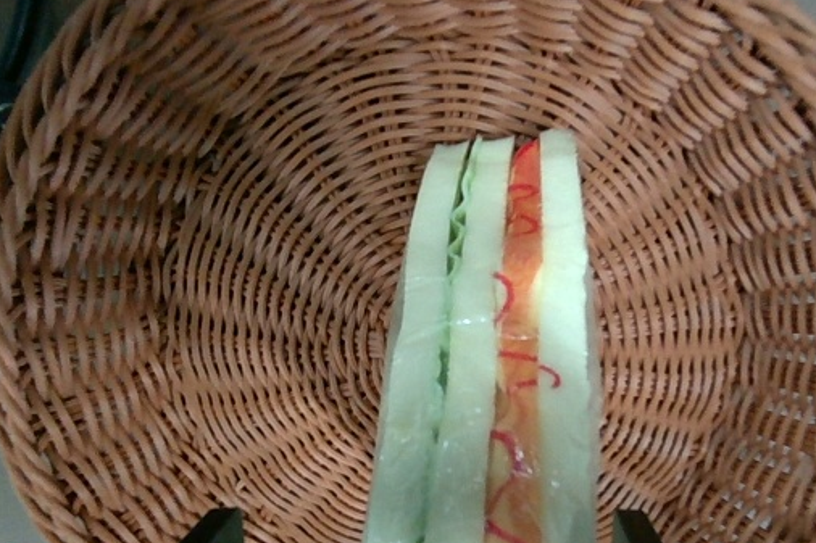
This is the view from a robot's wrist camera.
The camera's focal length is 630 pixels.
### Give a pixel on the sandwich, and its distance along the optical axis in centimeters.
column 482, row 439, 14.7 cm

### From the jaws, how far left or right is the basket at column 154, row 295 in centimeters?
10.9 cm to the left

